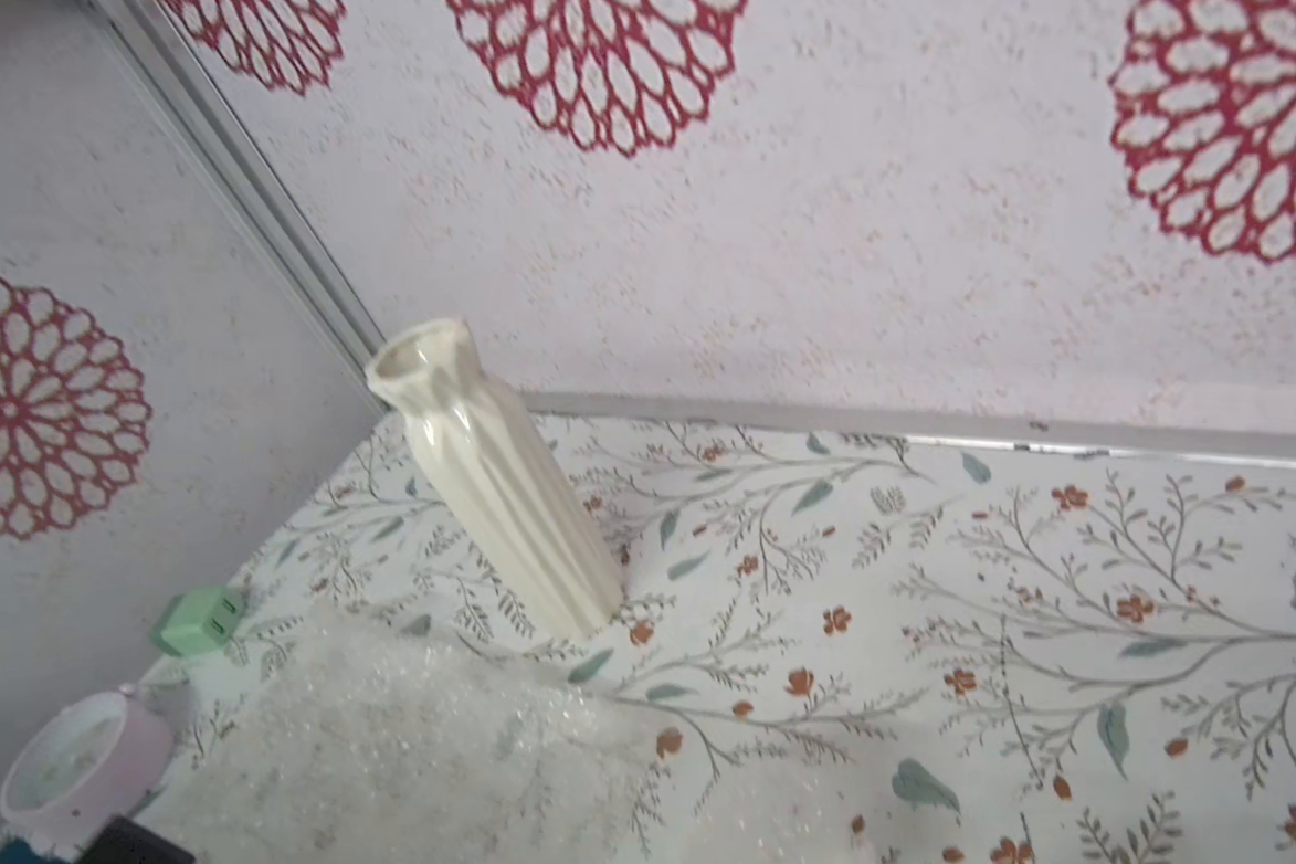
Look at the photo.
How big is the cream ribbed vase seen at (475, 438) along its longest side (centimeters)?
The longest measurement of the cream ribbed vase seen at (475, 438) is around 19 cm.
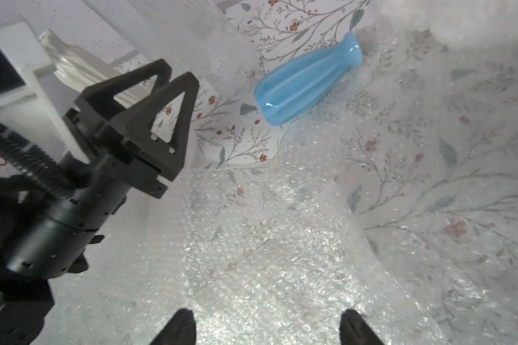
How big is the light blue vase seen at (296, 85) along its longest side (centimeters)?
The longest measurement of the light blue vase seen at (296, 85) is around 13 cm.
